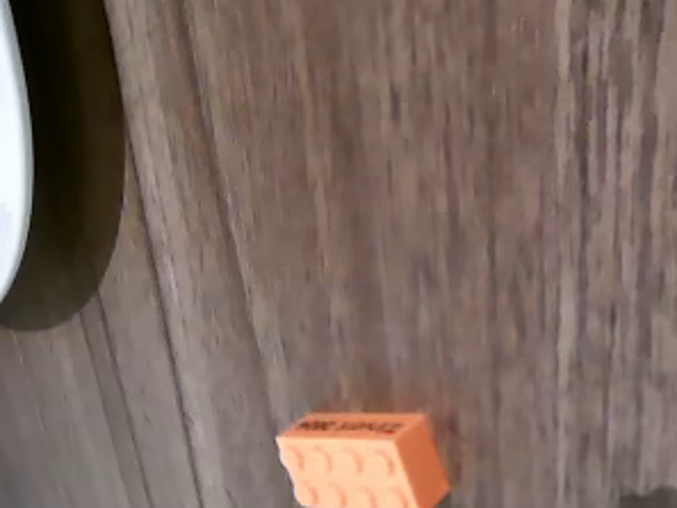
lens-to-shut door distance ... shut door not visible
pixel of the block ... (363, 463)
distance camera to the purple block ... no purple block visible
